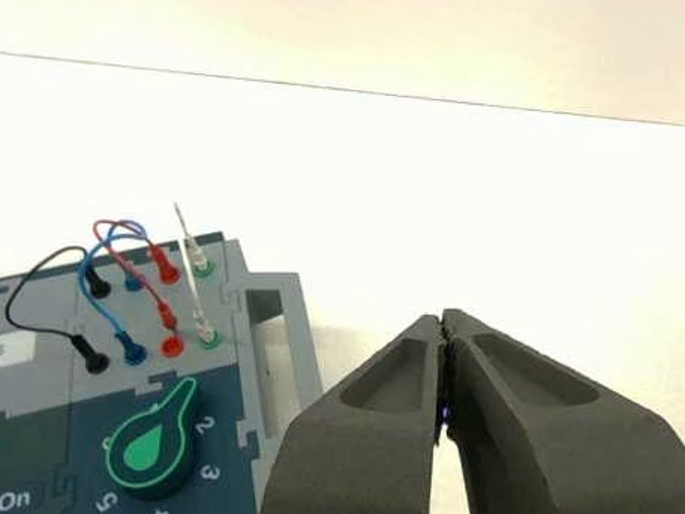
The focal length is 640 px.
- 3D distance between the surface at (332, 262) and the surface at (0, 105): 38.8 cm
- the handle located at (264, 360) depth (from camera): 43.9 cm
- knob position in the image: (150, 439)
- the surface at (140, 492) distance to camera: 35.4 cm
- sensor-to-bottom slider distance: not in frame
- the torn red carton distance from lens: not visible
